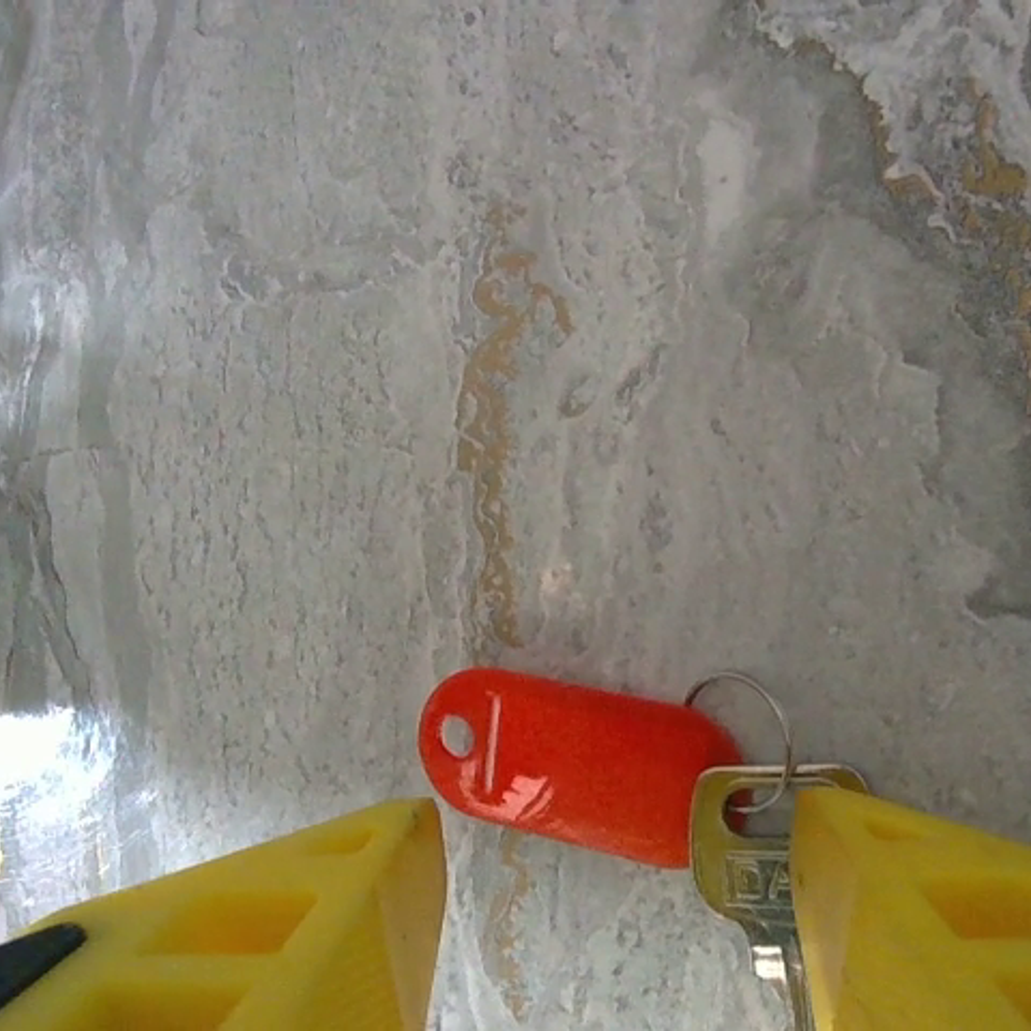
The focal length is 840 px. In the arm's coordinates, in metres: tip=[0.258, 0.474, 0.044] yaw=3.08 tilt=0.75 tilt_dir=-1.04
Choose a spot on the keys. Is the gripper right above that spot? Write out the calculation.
Keys: at (563, 770)
Spot straight below the gripper: (678, 807)
Error right in the image ≈ -0.016 m
Error up in the image ≈ 0.004 m
Image right, in the arm's axes = (cos(yaw), sin(yaw)) = (cos(3.08), sin(3.08)) = (-0.998, 0.062)
Image up, in the arm's axes = (-sin(yaw), cos(yaw)) = (-0.062, -0.998)
Move = error right × image right + error up × image up = -0.016 × (-0.998, 0.062) + 0.004 × (-0.062, -0.998) = (0.016, -0.005) m
Target = tip + move = (0.258, 0.474) + (0.016, -0.005) = (0.274, 0.469) m
Distance to move = √(0.016² + (-0.005)²) = 0.017 m
Lined up (within 0.02 m)? 0.017 < 0.02, so yes
